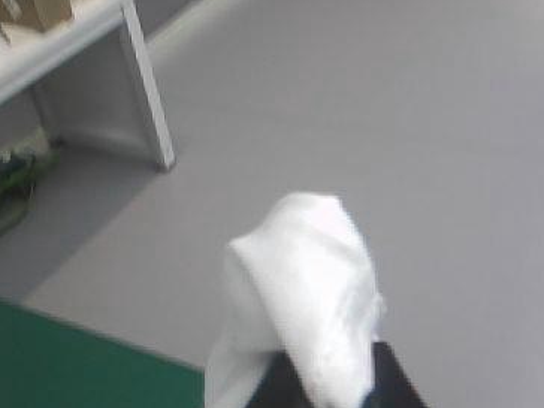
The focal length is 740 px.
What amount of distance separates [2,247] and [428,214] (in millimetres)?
1135

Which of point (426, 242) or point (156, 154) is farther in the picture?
point (156, 154)

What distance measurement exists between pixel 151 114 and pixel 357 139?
60.1 cm

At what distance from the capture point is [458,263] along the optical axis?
1613mm

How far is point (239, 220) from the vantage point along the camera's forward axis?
76.02 inches

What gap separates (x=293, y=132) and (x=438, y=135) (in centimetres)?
43.9

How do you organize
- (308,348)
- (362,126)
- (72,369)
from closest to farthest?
(308,348)
(72,369)
(362,126)

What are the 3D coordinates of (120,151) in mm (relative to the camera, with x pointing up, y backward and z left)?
(163, -2342, 471)

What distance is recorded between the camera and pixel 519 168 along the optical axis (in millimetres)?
1852

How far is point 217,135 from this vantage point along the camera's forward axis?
230.8 centimetres

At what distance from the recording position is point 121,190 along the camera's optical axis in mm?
2162

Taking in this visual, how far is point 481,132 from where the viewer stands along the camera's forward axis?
6.618ft

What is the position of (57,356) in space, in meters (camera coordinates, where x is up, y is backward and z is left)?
(-0.152, -0.755, 0.212)

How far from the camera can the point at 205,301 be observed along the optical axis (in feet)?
5.611

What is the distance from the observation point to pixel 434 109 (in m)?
2.165

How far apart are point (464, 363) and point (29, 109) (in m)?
1.690

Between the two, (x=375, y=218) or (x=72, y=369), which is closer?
(x=72, y=369)

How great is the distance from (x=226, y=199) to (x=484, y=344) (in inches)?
33.91

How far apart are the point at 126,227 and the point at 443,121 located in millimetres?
936

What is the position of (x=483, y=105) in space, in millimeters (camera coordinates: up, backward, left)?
(289, -2128, -619)

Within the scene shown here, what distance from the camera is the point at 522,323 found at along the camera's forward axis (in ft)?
4.708

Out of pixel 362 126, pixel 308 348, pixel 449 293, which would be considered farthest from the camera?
pixel 362 126
